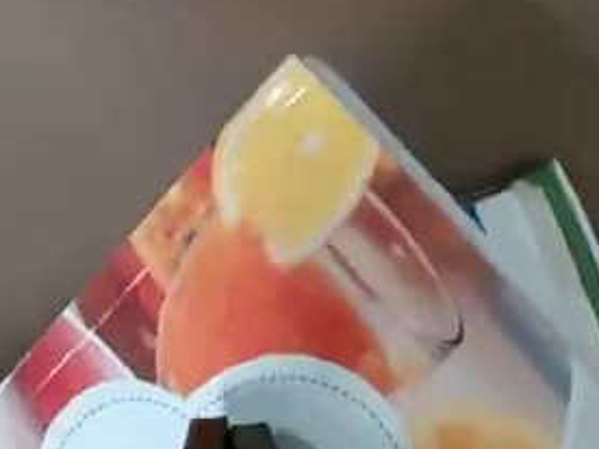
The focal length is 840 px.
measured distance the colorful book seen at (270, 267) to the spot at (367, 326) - 0.022 metres
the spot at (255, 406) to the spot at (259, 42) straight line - 0.103 metres
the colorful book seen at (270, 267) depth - 0.159 metres
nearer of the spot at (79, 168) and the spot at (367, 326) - The spot at (367, 326)
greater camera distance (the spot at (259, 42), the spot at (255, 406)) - The spot at (259, 42)
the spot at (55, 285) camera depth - 0.255 metres
